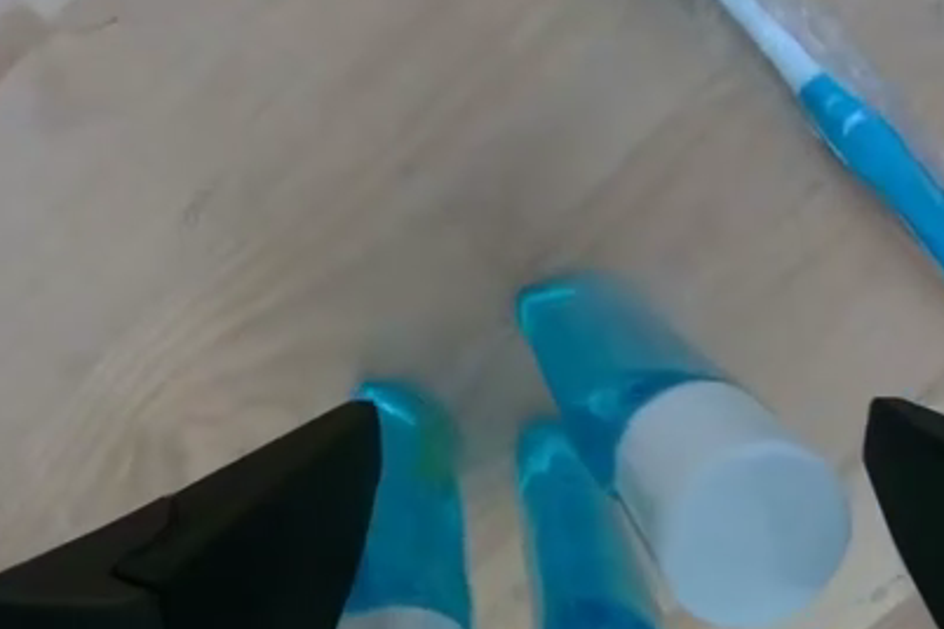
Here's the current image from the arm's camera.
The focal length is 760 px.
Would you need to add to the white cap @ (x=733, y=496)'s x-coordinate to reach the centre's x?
no
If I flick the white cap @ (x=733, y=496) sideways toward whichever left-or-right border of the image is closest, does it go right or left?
right
